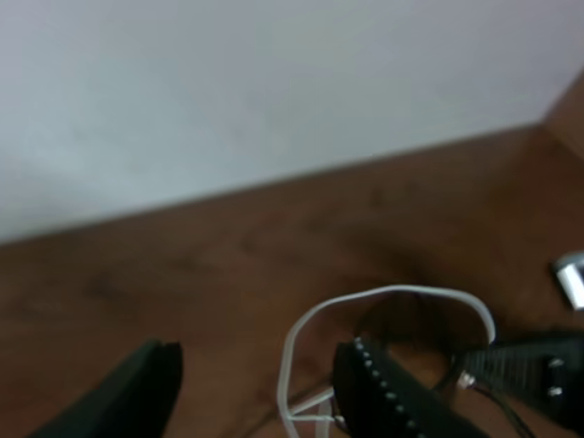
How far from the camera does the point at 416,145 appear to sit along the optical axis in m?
0.784

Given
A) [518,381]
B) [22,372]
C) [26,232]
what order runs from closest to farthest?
[518,381] → [22,372] → [26,232]

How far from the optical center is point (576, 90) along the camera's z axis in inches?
35.10

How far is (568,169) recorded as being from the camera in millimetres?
871

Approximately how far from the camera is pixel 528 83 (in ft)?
2.649

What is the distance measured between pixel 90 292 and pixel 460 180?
650 millimetres

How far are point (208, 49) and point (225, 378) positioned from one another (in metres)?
0.358

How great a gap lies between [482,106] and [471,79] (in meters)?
0.107

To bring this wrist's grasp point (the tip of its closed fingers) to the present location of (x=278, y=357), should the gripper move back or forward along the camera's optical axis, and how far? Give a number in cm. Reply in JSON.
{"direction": "forward", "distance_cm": 36.7}

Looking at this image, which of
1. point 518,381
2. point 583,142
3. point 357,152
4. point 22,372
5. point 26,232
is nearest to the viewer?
point 518,381

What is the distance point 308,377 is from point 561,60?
2.548 feet

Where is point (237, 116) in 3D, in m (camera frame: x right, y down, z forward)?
(-0.070, -0.132, 0.504)

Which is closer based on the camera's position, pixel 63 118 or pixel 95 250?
pixel 63 118

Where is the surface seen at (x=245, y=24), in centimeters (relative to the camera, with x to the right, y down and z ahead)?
(-5.0, -20.5, 41.4)

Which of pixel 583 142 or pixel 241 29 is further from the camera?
pixel 583 142

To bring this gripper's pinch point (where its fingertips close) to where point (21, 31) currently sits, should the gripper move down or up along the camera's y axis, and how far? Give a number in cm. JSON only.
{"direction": "up", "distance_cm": 19.3}

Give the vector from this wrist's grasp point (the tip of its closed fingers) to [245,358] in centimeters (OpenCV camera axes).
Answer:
(-4.5, 12.6, 35.6)

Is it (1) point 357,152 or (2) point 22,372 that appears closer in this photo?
(2) point 22,372

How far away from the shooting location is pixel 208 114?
0.480m

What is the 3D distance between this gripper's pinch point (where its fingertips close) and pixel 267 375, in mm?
379

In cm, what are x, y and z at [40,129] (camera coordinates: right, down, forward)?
(-25.9, -9.2, 38.5)

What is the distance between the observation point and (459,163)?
0.793 meters

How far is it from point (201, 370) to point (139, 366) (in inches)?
15.37

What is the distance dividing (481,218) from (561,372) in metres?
0.438

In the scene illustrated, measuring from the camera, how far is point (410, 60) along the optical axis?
1.922ft

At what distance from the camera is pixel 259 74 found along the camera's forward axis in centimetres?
47.2

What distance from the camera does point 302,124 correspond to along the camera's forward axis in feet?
1.894
